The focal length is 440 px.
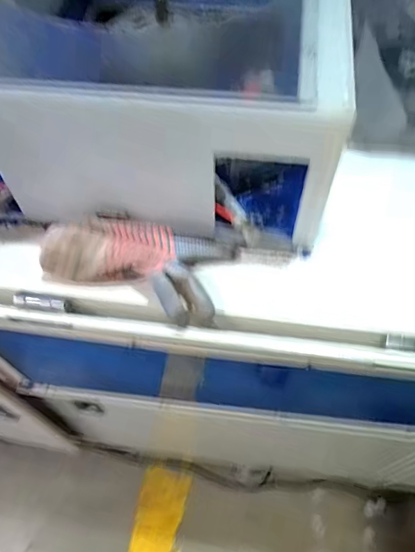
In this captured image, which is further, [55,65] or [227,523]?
[227,523]

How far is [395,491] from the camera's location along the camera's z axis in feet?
3.923

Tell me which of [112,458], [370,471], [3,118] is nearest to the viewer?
[3,118]

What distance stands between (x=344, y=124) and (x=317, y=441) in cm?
107.5

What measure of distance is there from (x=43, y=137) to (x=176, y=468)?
40.10 inches

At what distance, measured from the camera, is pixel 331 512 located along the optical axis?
1.180m

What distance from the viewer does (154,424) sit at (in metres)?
1.361

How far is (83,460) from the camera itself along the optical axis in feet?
4.131

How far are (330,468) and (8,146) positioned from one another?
3.658ft

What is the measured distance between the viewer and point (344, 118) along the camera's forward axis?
0.357 meters

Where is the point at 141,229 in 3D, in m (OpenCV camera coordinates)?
(-0.074, -0.052, 0.493)

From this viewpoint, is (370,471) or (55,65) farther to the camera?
(370,471)

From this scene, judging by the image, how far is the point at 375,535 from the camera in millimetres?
1202

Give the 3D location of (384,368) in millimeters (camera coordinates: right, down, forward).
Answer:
(188, 99, 472)

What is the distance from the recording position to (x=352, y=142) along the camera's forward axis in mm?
588

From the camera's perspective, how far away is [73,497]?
4.125ft

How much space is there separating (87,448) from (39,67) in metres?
1.036

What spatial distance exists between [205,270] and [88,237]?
133 millimetres

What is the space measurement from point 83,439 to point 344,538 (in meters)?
0.741

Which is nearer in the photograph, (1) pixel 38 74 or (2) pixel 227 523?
(1) pixel 38 74

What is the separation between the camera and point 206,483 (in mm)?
1296

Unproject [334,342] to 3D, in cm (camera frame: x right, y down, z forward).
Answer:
(13.7, 7.2, 47.7)

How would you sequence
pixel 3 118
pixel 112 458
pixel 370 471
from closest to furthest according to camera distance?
pixel 3 118, pixel 370 471, pixel 112 458
